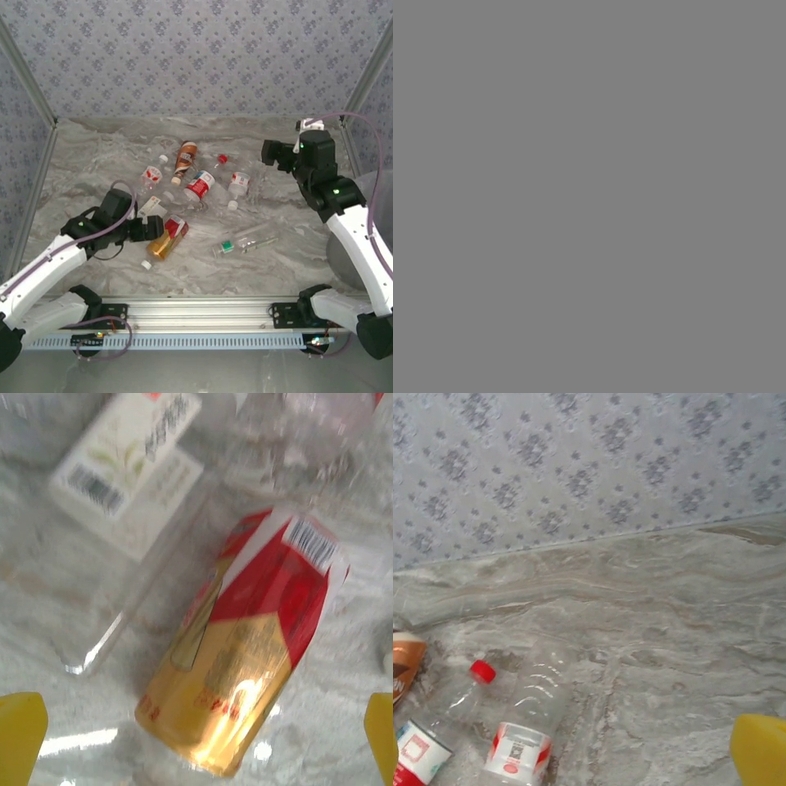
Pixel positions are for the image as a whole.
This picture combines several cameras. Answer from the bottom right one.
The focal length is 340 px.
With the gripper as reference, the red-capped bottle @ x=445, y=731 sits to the left.
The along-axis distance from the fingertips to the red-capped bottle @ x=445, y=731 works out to 0.25 meters.
